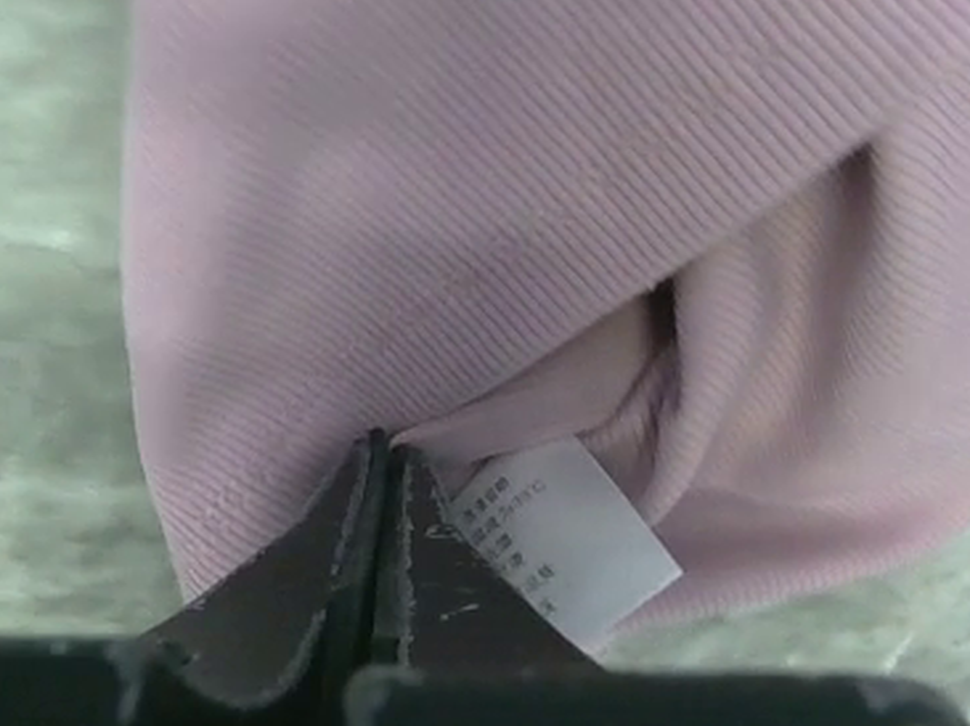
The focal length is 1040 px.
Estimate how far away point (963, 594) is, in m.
0.21
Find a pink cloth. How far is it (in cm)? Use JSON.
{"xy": [751, 96], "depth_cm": 12.3}
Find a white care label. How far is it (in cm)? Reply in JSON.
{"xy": [547, 515], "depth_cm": 14.7}
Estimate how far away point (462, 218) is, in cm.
13.0
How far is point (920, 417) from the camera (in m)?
0.15
